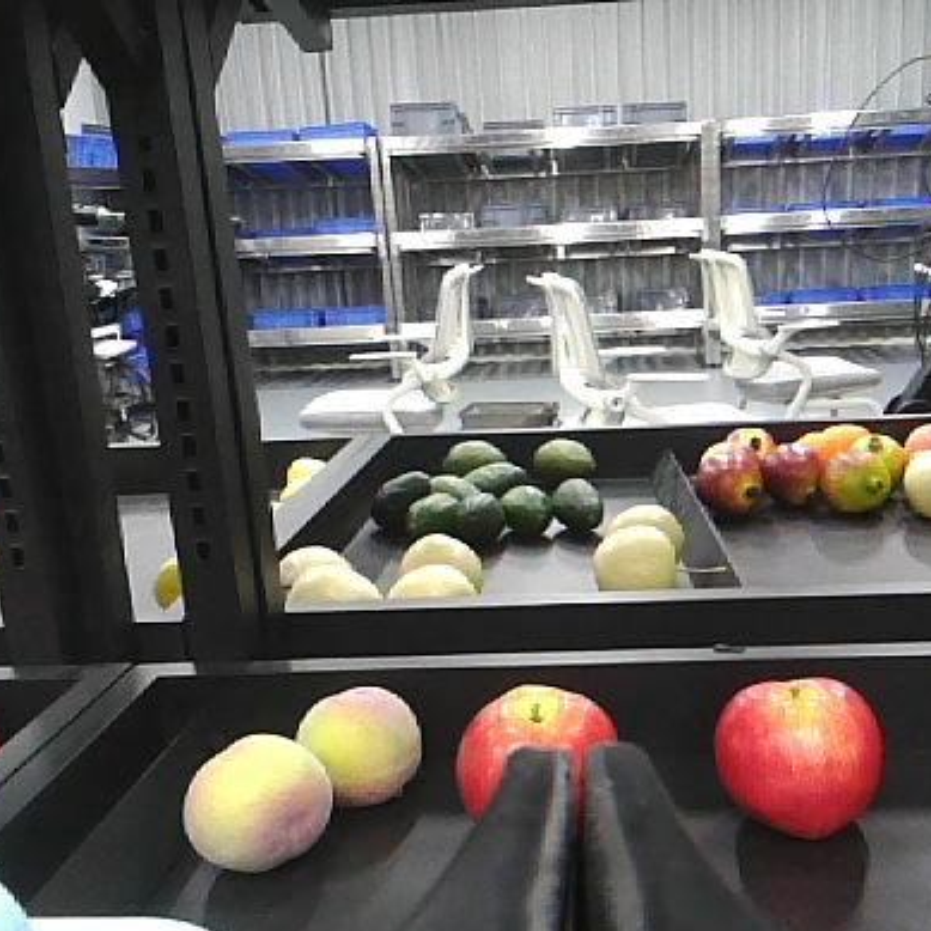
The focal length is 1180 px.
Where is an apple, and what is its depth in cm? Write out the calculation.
Location: (800, 743)
Edge pixels: (716, 758), (884, 758)
Size in pixels = 884 - 716 = 168 px
True size: about 9.7 cm
Distance = focal length * true size / size in pixels = 1180 * 9.7 / 168 = 68.1 cm
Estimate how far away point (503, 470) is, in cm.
144.9
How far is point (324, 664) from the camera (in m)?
0.83
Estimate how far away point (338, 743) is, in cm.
73.7
